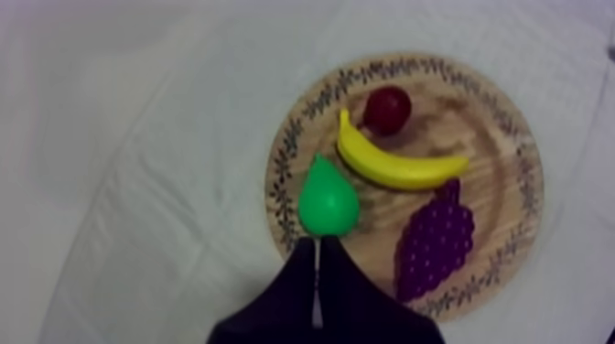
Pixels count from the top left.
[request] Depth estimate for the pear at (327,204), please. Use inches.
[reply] 13.8 in
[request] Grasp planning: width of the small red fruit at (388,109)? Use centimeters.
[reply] 4.8 cm
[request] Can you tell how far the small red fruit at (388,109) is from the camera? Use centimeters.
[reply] 37.0 cm
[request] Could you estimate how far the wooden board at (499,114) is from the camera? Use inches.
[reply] 14.5 in
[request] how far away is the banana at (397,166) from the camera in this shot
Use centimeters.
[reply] 36.1 cm
